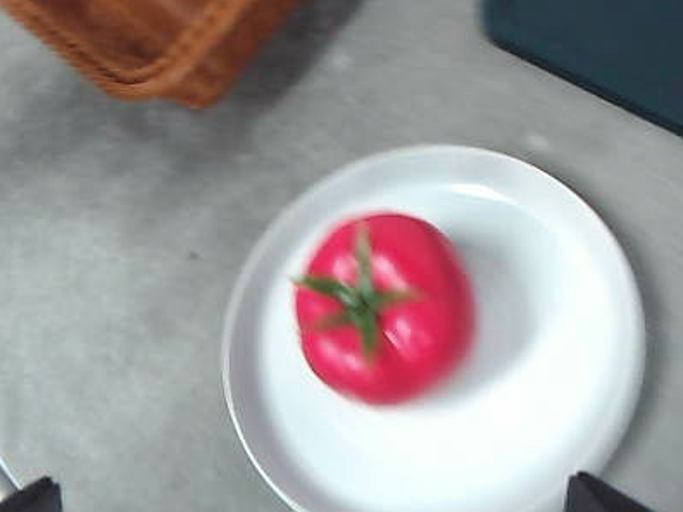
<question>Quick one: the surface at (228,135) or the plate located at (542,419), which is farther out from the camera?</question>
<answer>surface at (228,135)</answer>
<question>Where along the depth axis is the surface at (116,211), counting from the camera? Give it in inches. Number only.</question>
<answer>18</answer>
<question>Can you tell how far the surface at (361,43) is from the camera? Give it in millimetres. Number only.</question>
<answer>442</answer>
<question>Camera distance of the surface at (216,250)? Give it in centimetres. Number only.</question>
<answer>42</answer>
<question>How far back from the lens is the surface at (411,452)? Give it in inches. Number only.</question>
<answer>13</answer>
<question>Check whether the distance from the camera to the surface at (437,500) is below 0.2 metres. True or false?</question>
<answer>false</answer>
